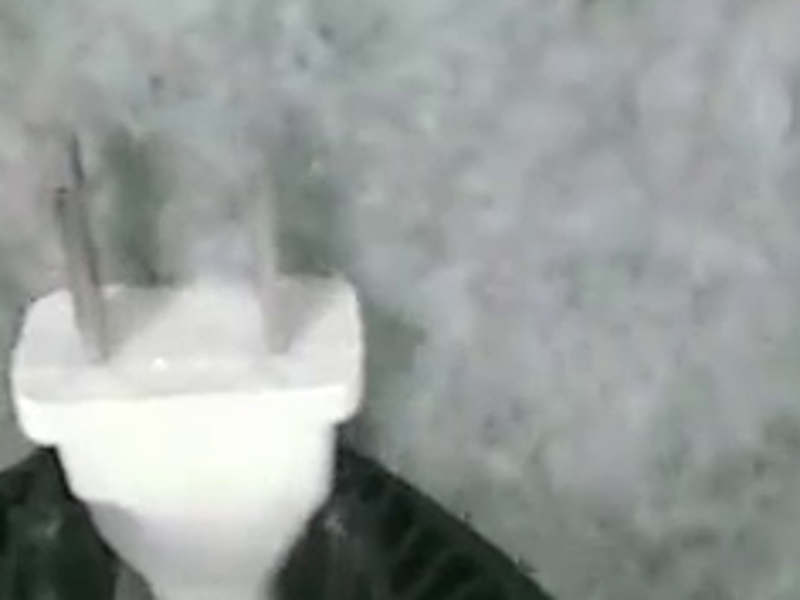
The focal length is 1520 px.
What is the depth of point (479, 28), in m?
0.101
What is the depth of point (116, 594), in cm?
12.2
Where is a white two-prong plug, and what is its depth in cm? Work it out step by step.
Position in the image: (181, 394)
Edge pixels: (26, 427), (327, 493)
Size in pixels = √((327 − 26)² + (493 − 427)²) = 308 px
True size ≈ 2.2 cm
Distance = focal length × true size ÷ size in pixels = 1520 × 2.2 ÷ 308 = 10.9 cm
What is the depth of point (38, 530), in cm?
11.0
